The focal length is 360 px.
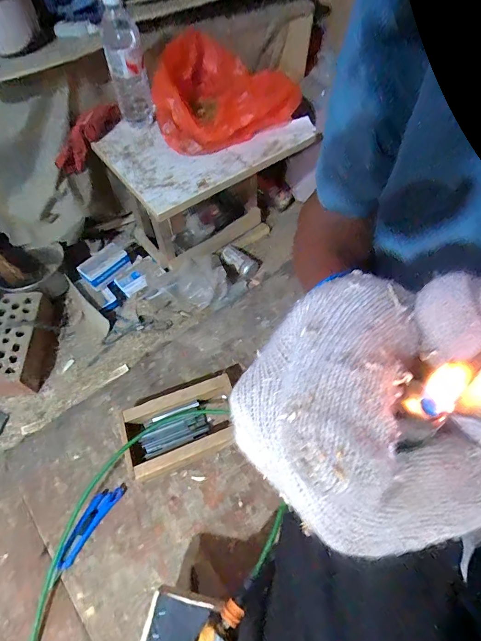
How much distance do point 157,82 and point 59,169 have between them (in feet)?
0.835

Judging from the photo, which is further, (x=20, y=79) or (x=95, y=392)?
(x=95, y=392)

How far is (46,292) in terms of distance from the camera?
891 mm

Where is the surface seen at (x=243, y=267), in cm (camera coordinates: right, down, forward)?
(0.7, -14.1, 95.2)

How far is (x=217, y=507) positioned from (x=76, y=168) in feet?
2.445

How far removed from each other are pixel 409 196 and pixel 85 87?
0.713 meters

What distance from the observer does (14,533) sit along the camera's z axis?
67.0 cm

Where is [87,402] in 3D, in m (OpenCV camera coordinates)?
(-0.338, 0.180, 0.793)

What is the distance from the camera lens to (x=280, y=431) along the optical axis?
112 mm

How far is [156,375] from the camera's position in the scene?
82.7 centimetres

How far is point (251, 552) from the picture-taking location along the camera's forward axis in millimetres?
650

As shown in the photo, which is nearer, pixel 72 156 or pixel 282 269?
pixel 72 156

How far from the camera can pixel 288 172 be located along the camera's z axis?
1032 mm

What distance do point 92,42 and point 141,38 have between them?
20.2 cm

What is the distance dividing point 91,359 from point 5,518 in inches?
13.79

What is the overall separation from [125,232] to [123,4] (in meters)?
0.526

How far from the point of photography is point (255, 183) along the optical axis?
95.1cm

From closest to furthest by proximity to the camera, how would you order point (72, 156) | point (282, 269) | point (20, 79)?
point (20, 79)
point (72, 156)
point (282, 269)

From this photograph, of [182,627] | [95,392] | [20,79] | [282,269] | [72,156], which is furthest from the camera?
[282,269]

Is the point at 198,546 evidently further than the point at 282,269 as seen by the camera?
No

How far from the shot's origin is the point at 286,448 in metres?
0.109

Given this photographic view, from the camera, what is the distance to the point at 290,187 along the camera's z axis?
1.066 m

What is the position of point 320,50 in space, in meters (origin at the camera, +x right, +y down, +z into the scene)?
(0.212, -0.712, 0.949)
